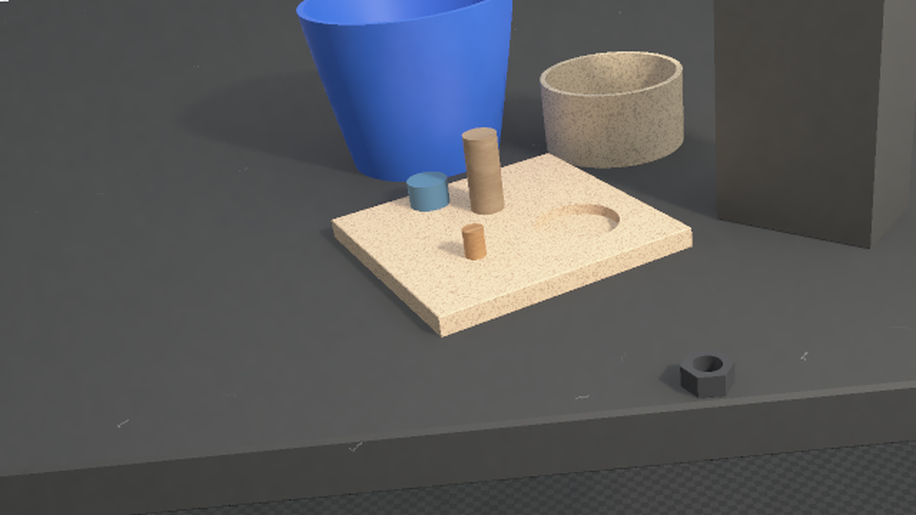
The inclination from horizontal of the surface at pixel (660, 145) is 89°.
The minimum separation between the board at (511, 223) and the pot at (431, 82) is 1.2 in.
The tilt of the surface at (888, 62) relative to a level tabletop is 90°.
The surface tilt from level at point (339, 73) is 80°.
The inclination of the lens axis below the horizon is 26°.
